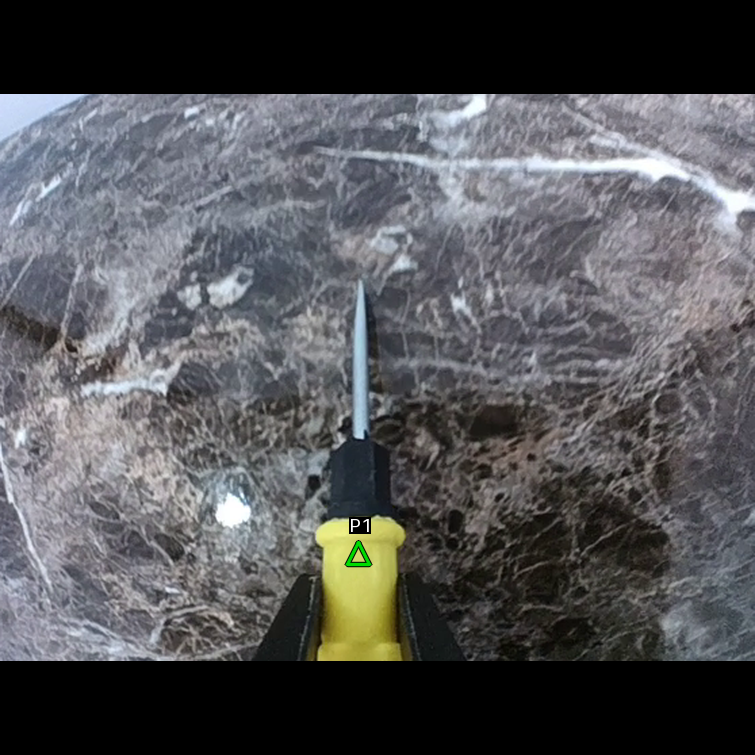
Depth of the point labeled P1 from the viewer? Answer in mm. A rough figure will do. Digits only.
84
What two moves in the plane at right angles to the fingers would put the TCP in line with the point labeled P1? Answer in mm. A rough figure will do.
left 0 and up 17
